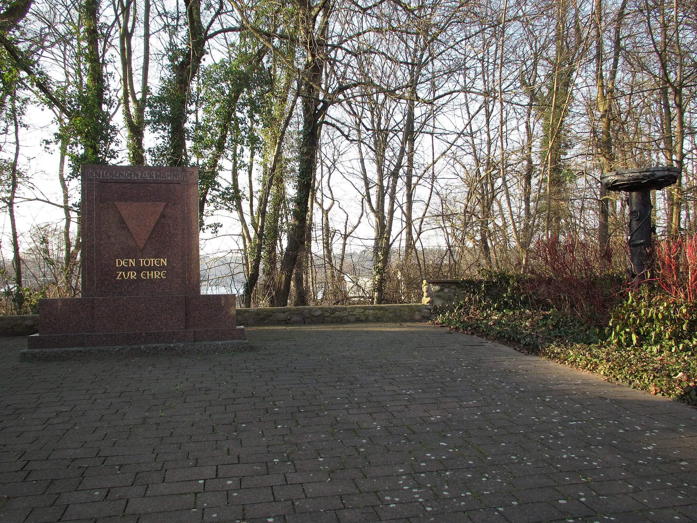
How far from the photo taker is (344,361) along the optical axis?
6.44 metres

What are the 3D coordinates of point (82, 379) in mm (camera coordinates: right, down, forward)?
(-2971, 1323, 5430)

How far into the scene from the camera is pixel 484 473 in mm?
3037

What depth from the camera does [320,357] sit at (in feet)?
22.0

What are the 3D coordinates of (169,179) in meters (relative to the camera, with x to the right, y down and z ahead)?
(-2.68, -1.23, 7.26)

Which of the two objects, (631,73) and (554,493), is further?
(631,73)

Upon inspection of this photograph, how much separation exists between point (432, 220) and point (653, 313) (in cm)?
825

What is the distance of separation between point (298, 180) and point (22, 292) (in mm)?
6948

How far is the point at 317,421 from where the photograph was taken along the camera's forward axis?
158 inches

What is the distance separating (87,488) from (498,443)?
2.70 meters

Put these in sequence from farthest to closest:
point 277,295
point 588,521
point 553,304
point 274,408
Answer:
point 277,295, point 553,304, point 274,408, point 588,521

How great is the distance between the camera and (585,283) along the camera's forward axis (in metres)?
7.94

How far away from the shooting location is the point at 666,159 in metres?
11.6

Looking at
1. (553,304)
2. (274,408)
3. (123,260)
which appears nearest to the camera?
(274,408)

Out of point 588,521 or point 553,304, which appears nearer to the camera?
point 588,521

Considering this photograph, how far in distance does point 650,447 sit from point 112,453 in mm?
3790

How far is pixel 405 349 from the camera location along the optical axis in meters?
7.41

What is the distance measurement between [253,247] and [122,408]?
887cm

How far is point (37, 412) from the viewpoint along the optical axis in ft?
13.9

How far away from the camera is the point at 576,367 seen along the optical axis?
20.1 feet

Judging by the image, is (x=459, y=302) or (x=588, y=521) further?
(x=459, y=302)

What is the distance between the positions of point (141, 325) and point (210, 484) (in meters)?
4.67

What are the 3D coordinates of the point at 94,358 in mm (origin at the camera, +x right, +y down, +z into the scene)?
(-3478, 1319, 6637)
